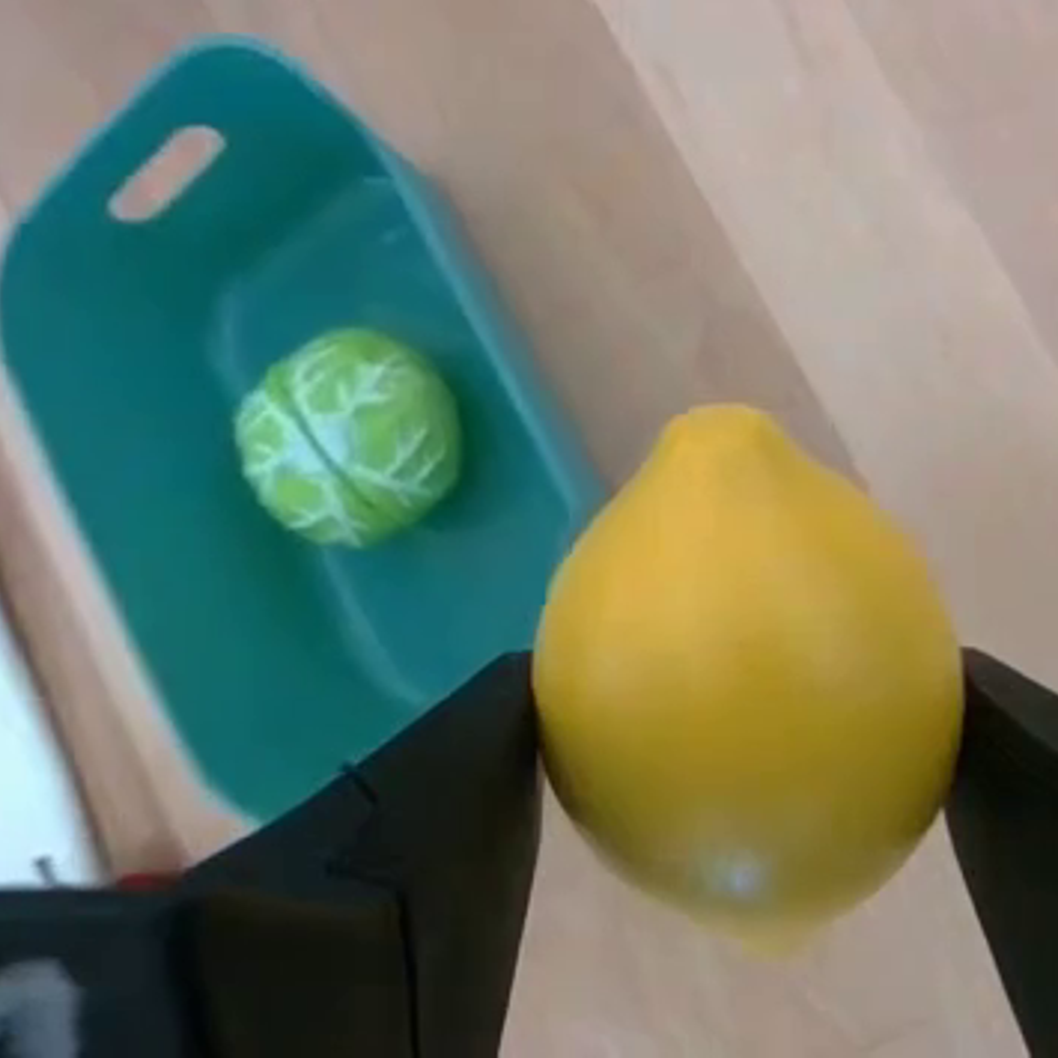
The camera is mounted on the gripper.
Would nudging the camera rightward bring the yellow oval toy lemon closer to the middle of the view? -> yes
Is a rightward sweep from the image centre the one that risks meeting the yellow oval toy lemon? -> yes
